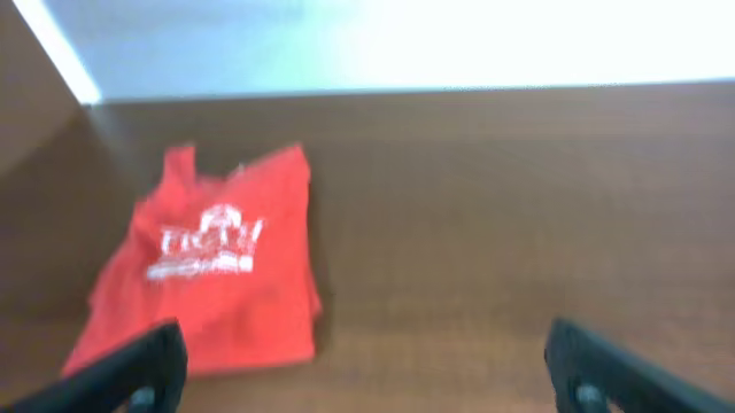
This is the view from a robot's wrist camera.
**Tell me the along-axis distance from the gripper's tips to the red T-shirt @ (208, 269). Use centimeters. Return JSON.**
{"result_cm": 19.0}

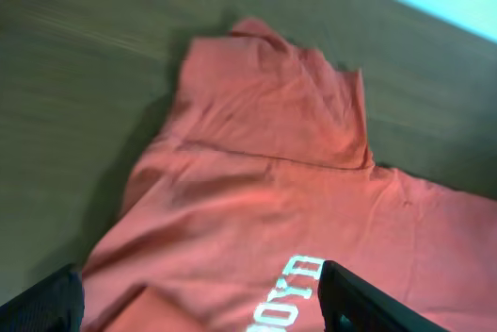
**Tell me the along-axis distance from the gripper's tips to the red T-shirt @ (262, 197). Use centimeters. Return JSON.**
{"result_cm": 17.0}

